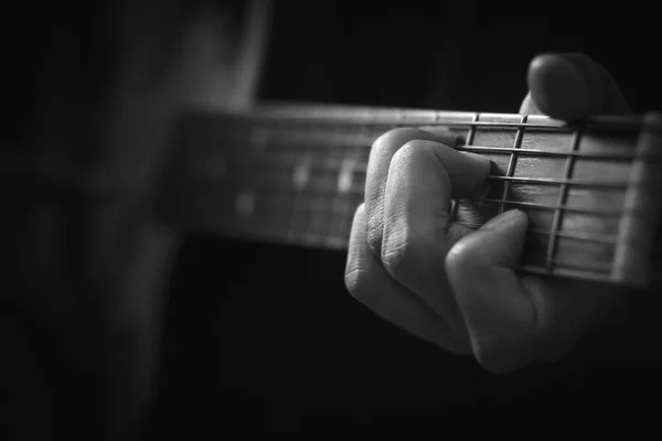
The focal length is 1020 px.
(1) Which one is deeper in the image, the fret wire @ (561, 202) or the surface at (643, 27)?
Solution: Between the surface at (643, 27) and the fret wire @ (561, 202), the object deeper in the scene is the surface at (643, 27).
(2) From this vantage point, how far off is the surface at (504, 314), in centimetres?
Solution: The distance between the lens and the surface at (504, 314) is 30.6 centimetres.
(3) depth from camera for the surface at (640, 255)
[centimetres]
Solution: Seen from the camera, the surface at (640, 255) lies at a depth of 29.1 centimetres.
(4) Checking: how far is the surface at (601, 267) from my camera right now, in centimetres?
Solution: In this image, the depth of the surface at (601, 267) is roughly 29.8 centimetres.
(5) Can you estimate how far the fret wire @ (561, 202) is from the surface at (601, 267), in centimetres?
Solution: The distance of the surface at (601, 267) from the fret wire @ (561, 202) is about 2.5 centimetres.
